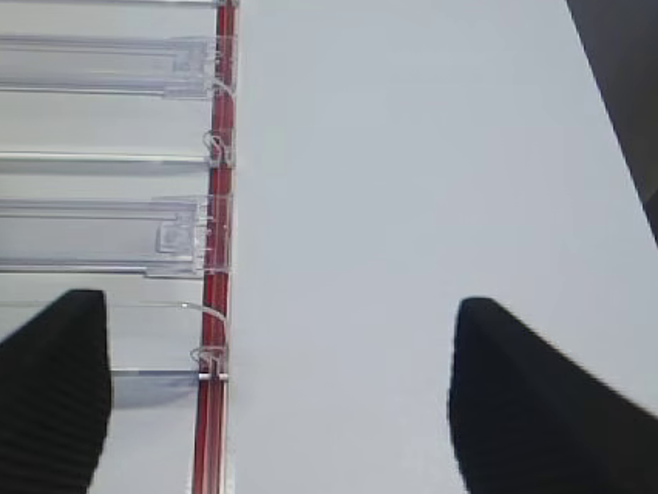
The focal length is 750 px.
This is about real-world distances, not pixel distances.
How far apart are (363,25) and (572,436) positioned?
0.368m

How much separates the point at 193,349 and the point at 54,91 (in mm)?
158

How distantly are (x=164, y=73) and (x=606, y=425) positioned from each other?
0.339 meters

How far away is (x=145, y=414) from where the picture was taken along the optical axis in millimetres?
288

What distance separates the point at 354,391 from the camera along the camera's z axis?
303mm

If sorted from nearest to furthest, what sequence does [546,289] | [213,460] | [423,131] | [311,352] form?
[213,460], [311,352], [546,289], [423,131]

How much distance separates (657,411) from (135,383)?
0.205 metres

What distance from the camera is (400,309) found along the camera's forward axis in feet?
1.064

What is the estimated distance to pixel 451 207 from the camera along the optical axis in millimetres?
356

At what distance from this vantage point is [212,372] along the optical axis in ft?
0.980

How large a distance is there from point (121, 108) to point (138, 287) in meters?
0.102

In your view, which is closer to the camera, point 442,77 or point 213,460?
point 213,460

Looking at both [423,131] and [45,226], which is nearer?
[45,226]

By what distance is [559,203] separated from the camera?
0.365 m

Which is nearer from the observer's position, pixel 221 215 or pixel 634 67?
pixel 221 215

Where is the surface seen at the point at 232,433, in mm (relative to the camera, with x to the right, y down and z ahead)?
(-36, 69, 288)

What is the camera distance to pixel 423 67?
40.6 cm

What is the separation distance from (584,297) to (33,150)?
258 mm

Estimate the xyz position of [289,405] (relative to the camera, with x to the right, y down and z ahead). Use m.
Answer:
(-0.015, 0.060, 0.297)

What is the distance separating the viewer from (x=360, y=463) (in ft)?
0.947

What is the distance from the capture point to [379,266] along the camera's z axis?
1.098 ft

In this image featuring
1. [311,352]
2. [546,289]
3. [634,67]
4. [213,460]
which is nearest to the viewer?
[213,460]

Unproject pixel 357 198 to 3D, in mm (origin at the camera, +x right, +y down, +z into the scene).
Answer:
(13, -23, 354)
